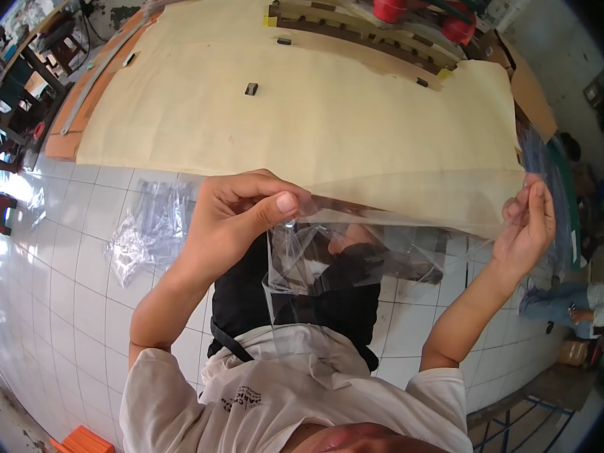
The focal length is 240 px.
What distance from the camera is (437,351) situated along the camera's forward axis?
1.039ft

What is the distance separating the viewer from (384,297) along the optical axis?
1.14m

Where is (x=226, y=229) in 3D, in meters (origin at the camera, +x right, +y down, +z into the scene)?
(-0.056, 0.002, 0.168)

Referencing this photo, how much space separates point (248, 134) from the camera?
27.6 cm

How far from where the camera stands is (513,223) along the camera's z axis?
0.586 feet

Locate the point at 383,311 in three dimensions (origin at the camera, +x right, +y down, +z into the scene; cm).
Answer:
(43.7, 44.9, 113.3)

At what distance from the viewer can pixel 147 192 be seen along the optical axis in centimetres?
104.3

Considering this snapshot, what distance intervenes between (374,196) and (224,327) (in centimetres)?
41.0

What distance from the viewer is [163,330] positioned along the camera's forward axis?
0.838 ft

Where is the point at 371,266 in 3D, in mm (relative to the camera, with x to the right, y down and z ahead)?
(134, 76, 435)

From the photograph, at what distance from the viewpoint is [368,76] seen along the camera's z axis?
0.32m

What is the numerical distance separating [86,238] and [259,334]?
1418 mm

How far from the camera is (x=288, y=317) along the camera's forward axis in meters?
0.46

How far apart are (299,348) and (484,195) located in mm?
440

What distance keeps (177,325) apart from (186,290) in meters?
0.12

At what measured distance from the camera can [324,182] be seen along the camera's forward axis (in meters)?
0.28

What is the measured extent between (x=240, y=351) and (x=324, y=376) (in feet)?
0.55
